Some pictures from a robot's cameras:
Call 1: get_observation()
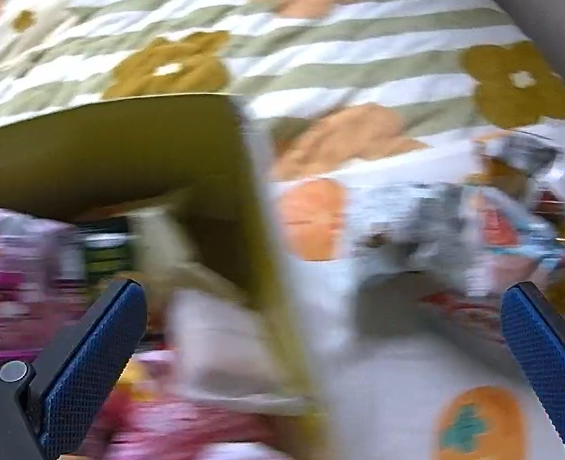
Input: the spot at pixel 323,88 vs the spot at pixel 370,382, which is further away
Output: spot at pixel 323,88
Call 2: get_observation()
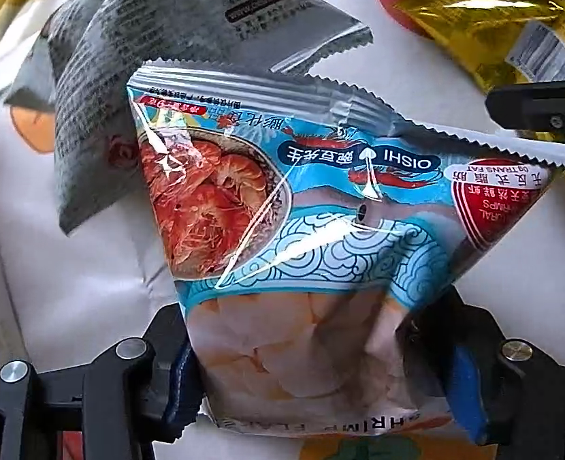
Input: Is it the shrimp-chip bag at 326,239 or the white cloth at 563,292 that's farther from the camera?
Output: white cloth
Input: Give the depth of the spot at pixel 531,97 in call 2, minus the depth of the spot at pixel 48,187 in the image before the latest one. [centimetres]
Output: -18.7
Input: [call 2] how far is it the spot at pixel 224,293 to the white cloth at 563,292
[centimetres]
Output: 13.0
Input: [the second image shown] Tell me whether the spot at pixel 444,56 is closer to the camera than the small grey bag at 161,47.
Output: no
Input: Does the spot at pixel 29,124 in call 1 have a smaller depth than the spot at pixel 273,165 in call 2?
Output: no
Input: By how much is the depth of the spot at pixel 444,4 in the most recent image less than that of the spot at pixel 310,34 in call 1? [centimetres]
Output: 69.3
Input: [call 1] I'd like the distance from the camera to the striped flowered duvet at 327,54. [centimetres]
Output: 79.6
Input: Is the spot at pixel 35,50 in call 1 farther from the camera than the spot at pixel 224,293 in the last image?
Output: yes
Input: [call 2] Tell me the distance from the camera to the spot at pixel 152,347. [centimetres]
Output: 8.4
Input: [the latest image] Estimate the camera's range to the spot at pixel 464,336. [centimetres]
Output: 8.3
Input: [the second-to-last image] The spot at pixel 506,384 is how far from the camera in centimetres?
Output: 29.8
